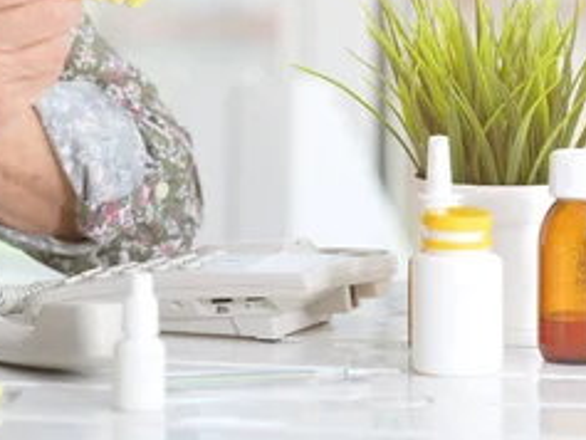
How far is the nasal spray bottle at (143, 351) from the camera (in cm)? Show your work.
Opposite edges: (139, 271), (139, 413)
Physical size ≈ 7.1 cm
Apparent size = 413 - 271 = 142 px
Focal length ≈ 3500 px
Distance = focal length · physical size / apparent size = 3500 · 7.1 / 142 = 175.0 cm
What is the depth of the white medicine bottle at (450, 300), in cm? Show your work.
Opposite edges: (458, 204), (457, 376)
Physical size ≈ 9.1 cm
Apparent size = √((458 - 457)² + (376 - 204)²) = 172 px
Distance = focal length · physical size / apparent size = 3500 · 9.1 / 172 = 185.2 cm
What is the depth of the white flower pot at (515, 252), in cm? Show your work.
Opposite edges: (512, 185), (509, 346)
Physical size ≈ 8.9 cm
Apparent size = √((512 - 509)² + (346 - 185)²) = 161 px
Distance = focal length · physical size / apparent size = 3500 · 8.9 / 161 = 193.5 cm
